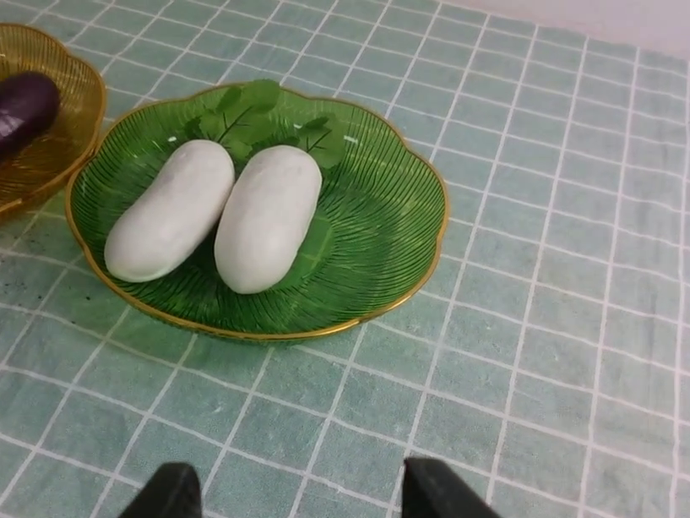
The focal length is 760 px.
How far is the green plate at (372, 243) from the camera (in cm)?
52.0
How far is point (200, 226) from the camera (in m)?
0.493
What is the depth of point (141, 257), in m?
0.470
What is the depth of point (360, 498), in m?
0.415
